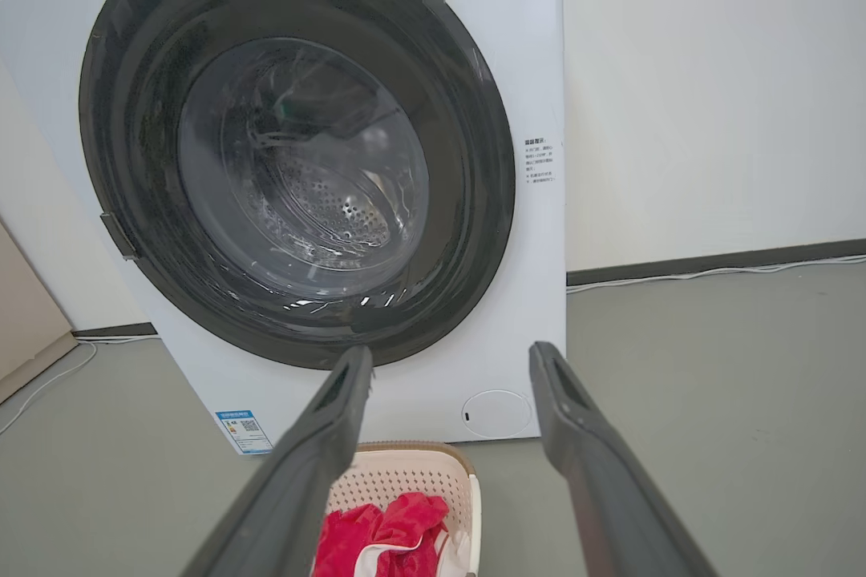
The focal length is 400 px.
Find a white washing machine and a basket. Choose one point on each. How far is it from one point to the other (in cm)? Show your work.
White washing machine: at (307, 145), depth ≈ 46.5 cm
Basket: at (397, 467), depth ≈ 54.4 cm
Gap in the image plane ≈ 42.7 cm
Depth gap = 54.4 − 46.5 = 7.9 cm
Total distance = √(gap in the image plane² + depth gap²) = √(42.7² + 7.9²) = 43.4 cm
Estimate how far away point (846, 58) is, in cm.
68.3
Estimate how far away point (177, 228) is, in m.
0.494
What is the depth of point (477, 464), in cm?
62.9
